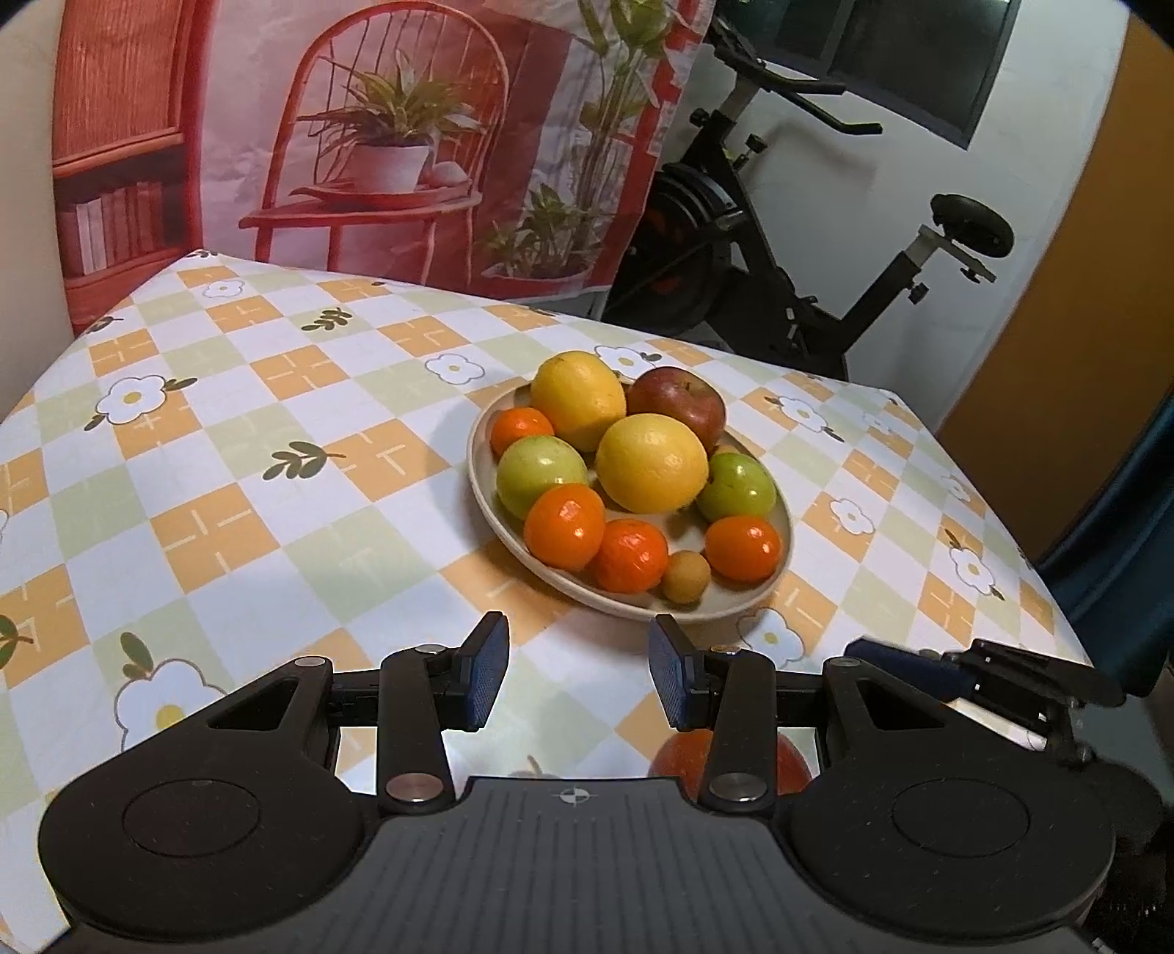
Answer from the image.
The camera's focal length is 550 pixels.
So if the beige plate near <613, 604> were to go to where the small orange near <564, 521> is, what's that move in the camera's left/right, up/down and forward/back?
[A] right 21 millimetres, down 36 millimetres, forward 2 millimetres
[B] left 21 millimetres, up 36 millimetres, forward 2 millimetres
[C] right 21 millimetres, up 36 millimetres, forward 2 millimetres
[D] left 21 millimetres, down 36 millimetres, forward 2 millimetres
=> [B]
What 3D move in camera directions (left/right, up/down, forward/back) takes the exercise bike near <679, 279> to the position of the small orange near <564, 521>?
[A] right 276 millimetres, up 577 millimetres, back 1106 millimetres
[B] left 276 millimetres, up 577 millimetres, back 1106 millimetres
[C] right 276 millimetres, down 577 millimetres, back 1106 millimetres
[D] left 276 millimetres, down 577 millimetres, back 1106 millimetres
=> [D]
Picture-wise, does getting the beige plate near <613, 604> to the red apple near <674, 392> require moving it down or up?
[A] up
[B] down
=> [A]
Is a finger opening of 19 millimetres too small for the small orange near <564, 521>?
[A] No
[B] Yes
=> [B]
